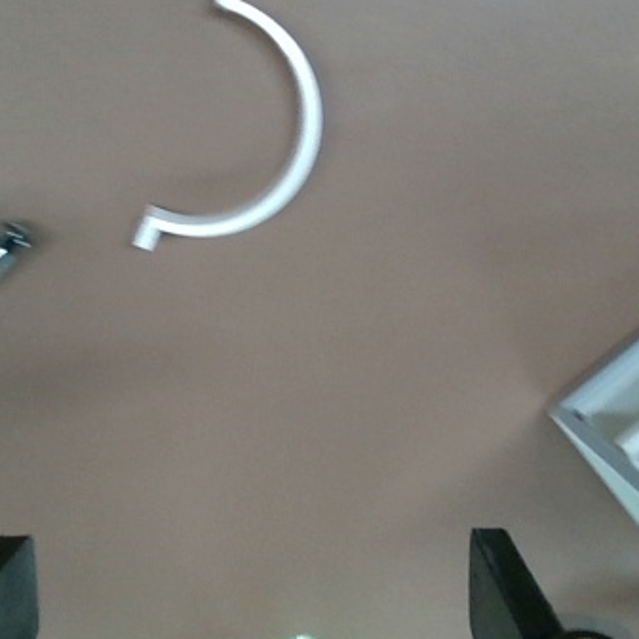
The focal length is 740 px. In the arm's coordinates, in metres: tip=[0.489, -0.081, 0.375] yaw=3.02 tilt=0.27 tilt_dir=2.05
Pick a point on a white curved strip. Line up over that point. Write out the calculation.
White curved strip: at (158, 223)
Where the gripper would land: (205, 200)
Error right in the picture ≈ -0.033 m
Error up in the picture ≈ -0.010 m
Picture right, in the arm's axes = (cos(yaw), sin(yaw)) = (cos(3.02), sin(3.02)) = (-0.993, 0.121)
Picture up, in the arm's axes = (-sin(yaw), cos(yaw)) = (-0.121, -0.993)
Move = error right × picture right + error up × picture up = -0.033 × (-0.993, 0.121) + (-0.010) × (-0.121, -0.993) = (0.034, 0.006) m
New position = tip + move = (0.489, -0.081) + (0.034, 0.006) = (0.523, -0.075) m
Length of the move = √(0.034² + 0.006²) = 0.035 m
Lined up before moving (within 0.02 m)? 0.035 ≥ 0.02, so no
